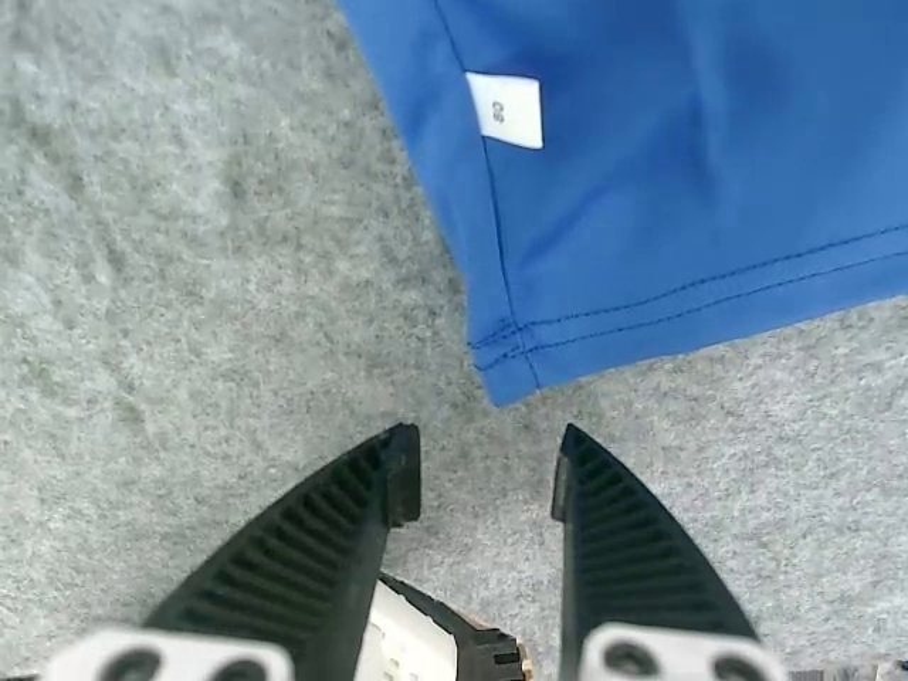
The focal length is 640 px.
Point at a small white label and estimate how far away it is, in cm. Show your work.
Position in the image: (508, 109)
Opposite edges: (504, 75), (504, 141)
Size in pixels = 141 - 75 = 66 px
Physical size ≈ 1.3 cm
Depth = focal length · physical size / size in pixels = 640 · 1.3 / 66 = 12.6 cm
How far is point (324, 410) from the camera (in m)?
0.211
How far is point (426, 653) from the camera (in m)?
0.240
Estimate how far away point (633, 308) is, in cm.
16.0
